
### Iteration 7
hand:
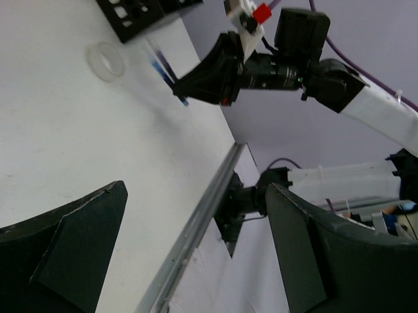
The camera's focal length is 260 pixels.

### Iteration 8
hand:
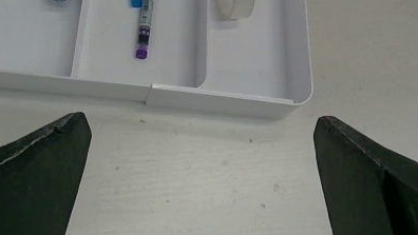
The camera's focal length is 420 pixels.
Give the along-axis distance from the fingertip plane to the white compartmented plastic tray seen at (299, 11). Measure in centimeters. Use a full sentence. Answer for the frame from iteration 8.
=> Along the tool axis, the white compartmented plastic tray seen at (299, 11) sits beyond the tool tip by 21.5 cm.
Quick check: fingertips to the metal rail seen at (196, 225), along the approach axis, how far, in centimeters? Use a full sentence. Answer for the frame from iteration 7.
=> Projected onto the approach axis, the distance from the fingertips to the metal rail seen at (196, 225) comes to 12.0 cm.
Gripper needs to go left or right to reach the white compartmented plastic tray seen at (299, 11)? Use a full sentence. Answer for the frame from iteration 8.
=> Measured against the claw, the white compartmented plastic tray seen at (299, 11) lies right.
